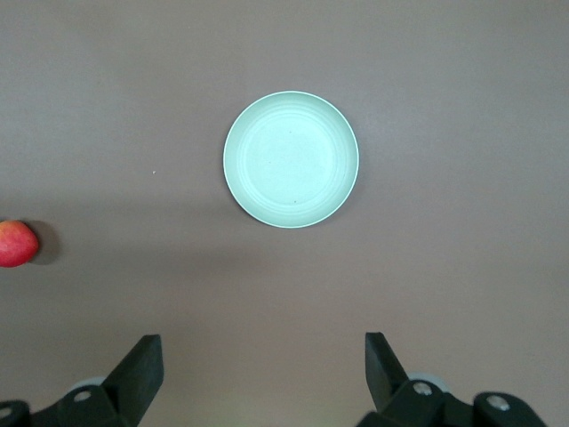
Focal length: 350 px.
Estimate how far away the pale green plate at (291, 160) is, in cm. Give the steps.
True span ~ 22.6 cm
Edge pixels: (290, 92), (290, 227)
Span in pixels = 227 - 92 = 135 px
Distance = focal length * true span / span in pixels = 350 * 22.6 / 135 = 58.6 cm
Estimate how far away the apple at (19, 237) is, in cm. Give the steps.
True span ~ 7.2 cm
Edge pixels: (19, 221), (19, 264)
Span in pixels = 264 - 221 = 43 px
Distance = focal length * true span / span in pixels = 350 * 7.2 / 43 = 58.6 cm
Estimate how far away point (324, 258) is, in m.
0.622
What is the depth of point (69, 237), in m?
0.614
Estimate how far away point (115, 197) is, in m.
0.603
